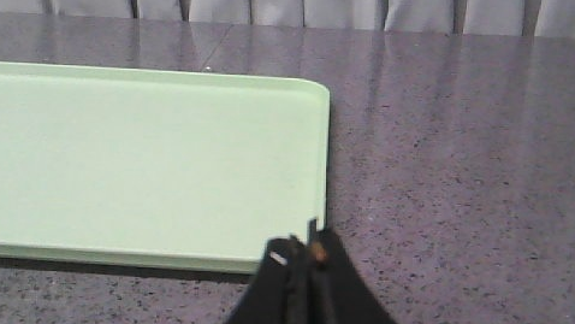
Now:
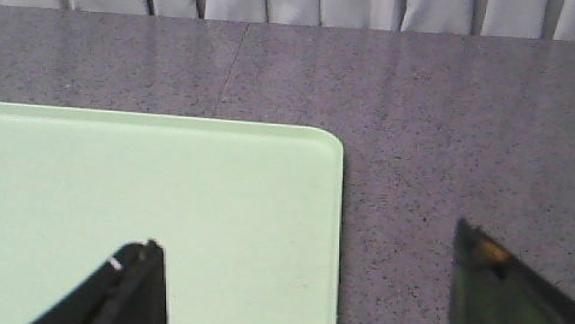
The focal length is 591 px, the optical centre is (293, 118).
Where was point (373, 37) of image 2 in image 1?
[357, 36]
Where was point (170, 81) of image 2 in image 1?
[151, 58]
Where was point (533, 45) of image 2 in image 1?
[515, 41]
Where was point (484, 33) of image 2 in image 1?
[466, 31]
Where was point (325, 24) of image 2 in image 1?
[309, 25]
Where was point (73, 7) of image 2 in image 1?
[57, 12]
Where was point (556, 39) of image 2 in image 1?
[537, 35]
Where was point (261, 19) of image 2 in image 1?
[245, 21]
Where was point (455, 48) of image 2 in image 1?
[438, 41]
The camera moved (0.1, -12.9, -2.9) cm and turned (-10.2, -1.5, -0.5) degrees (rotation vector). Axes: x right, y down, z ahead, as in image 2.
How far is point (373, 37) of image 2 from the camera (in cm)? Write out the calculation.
In image 1: (357, 36)
Lens distortion: small
Without the rotation = (357, 36) rotated by (10.2, 1.5, 0.5) degrees = (377, -75)
Parallax in y = -75 - 37 = -112 px
Pixels from centre = -75 - 118 = -193 px
Depth = (focal length · move down - pixels from centre · move ahead) / parallax = (591 · (-12.9) - (-193) · (-2.9)) / (-112) = (-7623.9 - 559.7) / (-112) = -8183.6 / (-112) = 73.1 cm
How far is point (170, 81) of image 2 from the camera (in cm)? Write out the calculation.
In image 1: (151, 58)
Lens distortion: small
Without the rotation = (151, 58) rotated by (10.2, 1.5, 0.5) degrees = (164, -52)
Parallax in y = -52 - 81 = -133 px
Pixels from centre = -52 - 118 = -170 px
Depth = (focal length · move down - pixels from centre · move ahead) / parallax = (591 · (-12.9) - (-170) · (-2.9)) / (-133) = (-7623.9 - 493) / (-133) = -8116.9 / (-133) = 61.0 cm
